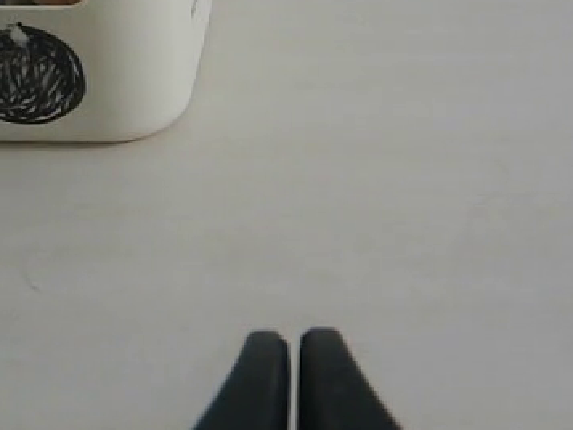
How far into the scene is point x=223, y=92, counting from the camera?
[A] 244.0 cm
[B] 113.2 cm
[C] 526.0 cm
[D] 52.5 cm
D
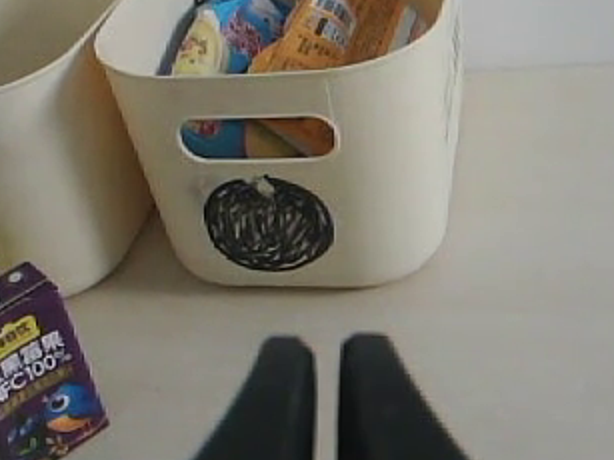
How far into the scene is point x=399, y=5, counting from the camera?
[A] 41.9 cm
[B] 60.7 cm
B
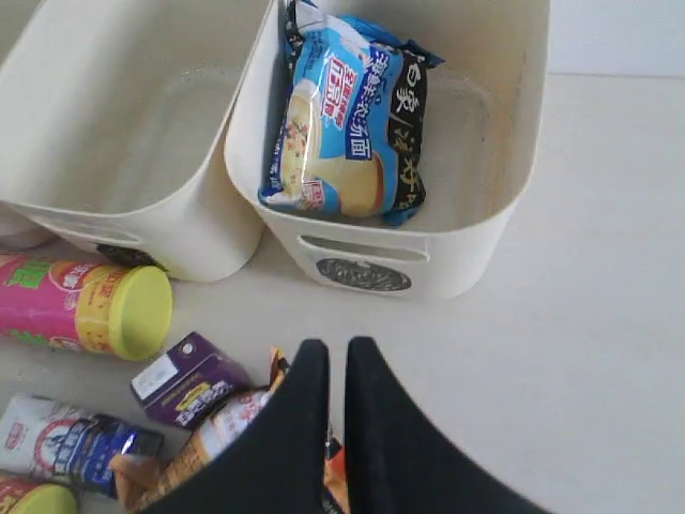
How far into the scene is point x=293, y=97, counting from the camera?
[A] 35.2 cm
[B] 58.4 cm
A
